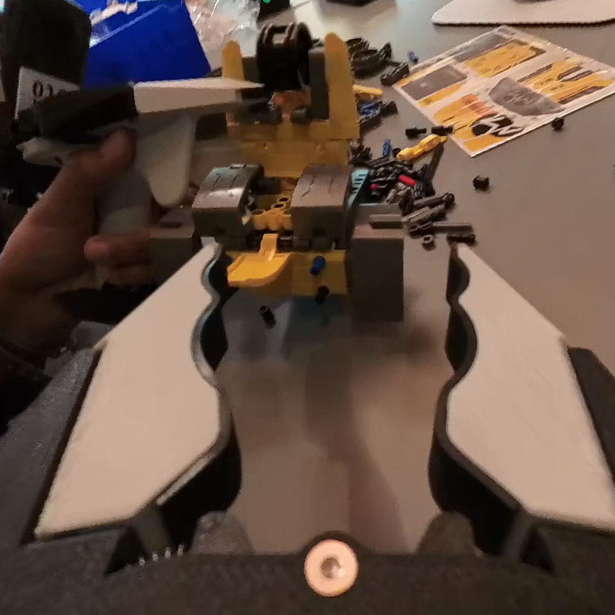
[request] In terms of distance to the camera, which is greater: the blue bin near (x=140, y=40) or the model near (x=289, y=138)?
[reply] the blue bin
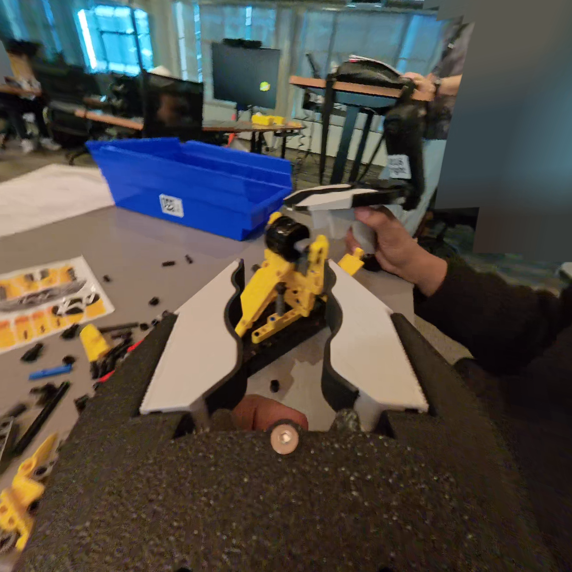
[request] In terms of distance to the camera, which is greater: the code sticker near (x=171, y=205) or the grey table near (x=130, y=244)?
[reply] the code sticker
